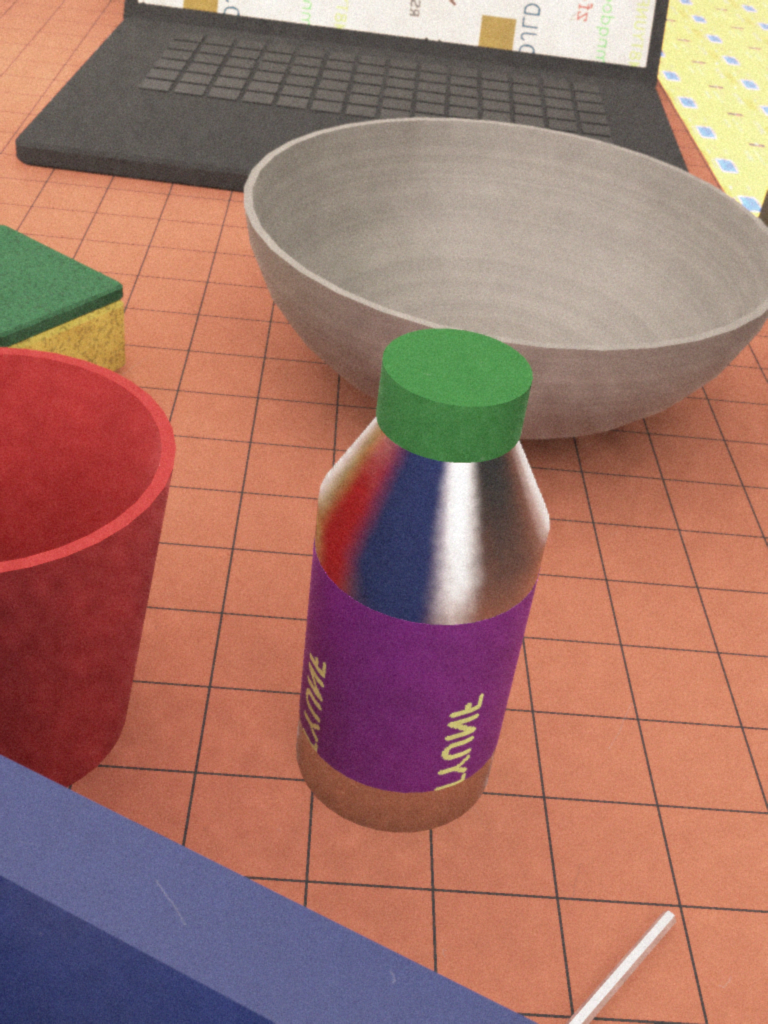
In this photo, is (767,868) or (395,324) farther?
(395,324)

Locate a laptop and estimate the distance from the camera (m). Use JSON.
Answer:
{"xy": [343, 67], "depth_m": 0.706}

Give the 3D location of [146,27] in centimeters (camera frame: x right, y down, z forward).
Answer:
(-14.8, -30.3, 73.1)

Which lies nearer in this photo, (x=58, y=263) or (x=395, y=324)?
(x=395, y=324)

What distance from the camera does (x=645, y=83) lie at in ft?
2.458

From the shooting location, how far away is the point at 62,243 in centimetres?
51.0

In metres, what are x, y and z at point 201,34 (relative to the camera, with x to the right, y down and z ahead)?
(-0.114, -0.297, 0.728)

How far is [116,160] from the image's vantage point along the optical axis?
566 mm

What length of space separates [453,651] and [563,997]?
0.260ft

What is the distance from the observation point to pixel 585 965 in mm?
258

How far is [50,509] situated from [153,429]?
5.1 cm

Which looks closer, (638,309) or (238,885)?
(238,885)

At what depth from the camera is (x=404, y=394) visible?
0.732 ft

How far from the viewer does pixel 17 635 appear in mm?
233

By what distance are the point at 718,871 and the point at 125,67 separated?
22.12 inches

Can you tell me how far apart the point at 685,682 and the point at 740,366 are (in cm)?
19.8

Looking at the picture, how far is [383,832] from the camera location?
281mm

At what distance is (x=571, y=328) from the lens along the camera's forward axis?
1.587ft
